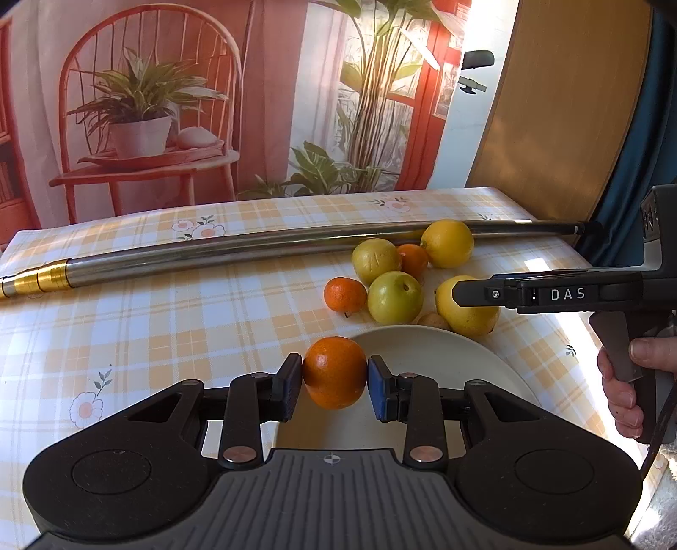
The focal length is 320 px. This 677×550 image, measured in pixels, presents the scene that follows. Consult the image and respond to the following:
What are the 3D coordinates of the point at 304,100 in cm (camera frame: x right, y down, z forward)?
(-5.9, -39.3, 58.6)

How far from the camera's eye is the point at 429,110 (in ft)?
2.165

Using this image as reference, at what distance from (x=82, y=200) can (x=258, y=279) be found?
1.980ft

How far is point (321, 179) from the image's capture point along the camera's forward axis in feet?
2.393

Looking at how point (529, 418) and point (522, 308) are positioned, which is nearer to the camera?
point (529, 418)

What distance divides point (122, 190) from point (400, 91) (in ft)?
2.198

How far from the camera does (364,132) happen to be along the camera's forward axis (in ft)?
2.192

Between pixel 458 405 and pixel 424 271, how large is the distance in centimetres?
23.8

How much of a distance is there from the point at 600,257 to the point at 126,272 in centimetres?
88.4

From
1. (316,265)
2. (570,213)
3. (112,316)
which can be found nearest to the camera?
(112,316)

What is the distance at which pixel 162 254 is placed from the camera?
26.5 cm

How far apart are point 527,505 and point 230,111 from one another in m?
0.698

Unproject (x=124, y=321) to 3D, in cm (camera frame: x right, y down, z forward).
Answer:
(-17.9, 3.1, 22.8)

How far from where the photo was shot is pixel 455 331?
25.3 centimetres

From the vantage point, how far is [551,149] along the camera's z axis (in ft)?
1.698

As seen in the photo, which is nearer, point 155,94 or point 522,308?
point 522,308

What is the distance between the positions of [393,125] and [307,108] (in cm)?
20.9

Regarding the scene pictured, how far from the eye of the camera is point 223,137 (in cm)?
59.0

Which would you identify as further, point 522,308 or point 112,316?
point 112,316

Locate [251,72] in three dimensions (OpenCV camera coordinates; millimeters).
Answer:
(-160, -424, 510)

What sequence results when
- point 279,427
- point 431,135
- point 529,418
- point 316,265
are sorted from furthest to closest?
point 431,135 > point 316,265 > point 279,427 > point 529,418

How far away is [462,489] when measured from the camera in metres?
0.046

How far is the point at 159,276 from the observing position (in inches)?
10.76
